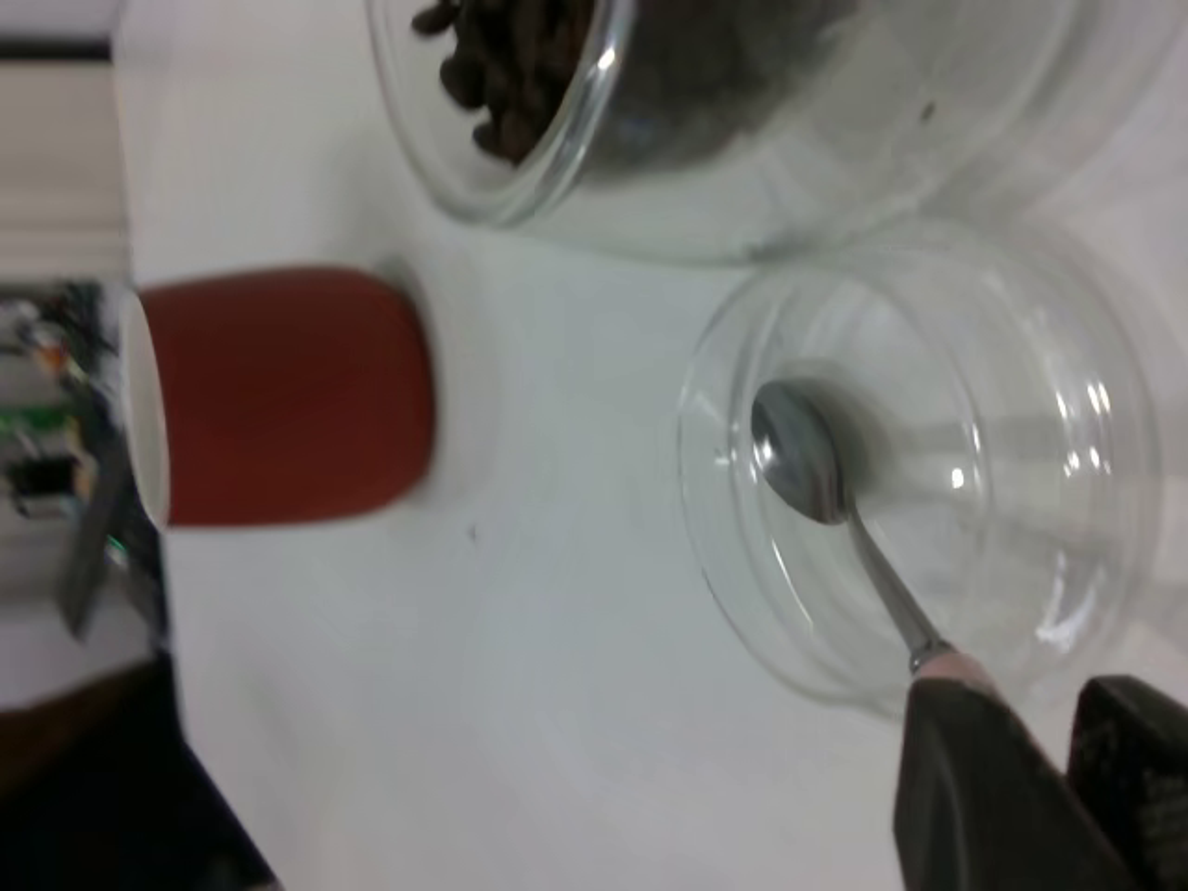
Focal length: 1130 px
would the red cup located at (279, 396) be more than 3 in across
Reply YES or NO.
YES
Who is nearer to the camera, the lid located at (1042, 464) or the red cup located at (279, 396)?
The lid
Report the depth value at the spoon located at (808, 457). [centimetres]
19.5 cm
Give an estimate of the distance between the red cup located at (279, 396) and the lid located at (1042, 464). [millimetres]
253 mm
